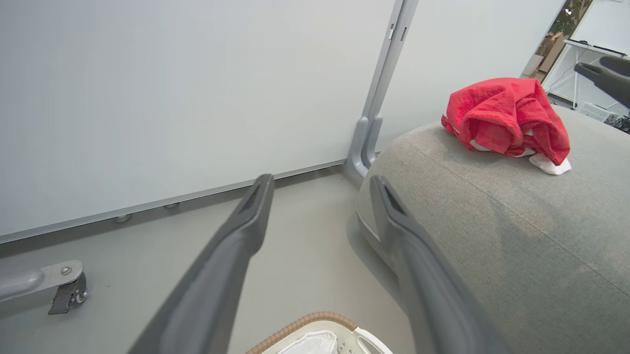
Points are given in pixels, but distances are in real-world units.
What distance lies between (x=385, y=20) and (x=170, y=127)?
0.575 metres

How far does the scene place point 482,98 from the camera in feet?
1.296

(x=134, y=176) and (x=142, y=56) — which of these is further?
(x=134, y=176)

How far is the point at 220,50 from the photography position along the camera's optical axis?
0.447 m

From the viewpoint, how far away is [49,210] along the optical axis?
43.9cm

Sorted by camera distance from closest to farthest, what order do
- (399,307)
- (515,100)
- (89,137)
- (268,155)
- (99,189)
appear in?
(515,100) < (89,137) < (99,189) < (399,307) < (268,155)

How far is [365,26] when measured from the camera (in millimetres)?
588

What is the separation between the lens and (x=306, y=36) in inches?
20.55

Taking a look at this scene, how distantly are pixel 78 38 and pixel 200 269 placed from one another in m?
0.468

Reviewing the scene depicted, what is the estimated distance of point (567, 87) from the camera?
254.6 cm

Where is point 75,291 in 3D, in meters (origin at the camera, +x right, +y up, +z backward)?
(-0.428, -0.222, -0.400)

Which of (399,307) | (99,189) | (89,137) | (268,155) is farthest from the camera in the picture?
(268,155)

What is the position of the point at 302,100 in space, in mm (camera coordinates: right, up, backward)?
(-31, 173, -614)

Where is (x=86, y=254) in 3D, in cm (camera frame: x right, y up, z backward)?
(-50.3, -19.3, -50.1)

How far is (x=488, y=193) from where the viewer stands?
0.370 metres

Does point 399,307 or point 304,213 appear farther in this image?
point 304,213

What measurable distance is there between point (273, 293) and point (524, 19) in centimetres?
136.4

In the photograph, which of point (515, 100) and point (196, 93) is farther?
point (196, 93)

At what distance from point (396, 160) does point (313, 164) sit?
34.6cm

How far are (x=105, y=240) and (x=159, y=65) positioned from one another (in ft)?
1.410

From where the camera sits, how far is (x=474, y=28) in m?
0.804

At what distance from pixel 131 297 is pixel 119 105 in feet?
1.216

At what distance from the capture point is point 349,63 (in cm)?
62.4
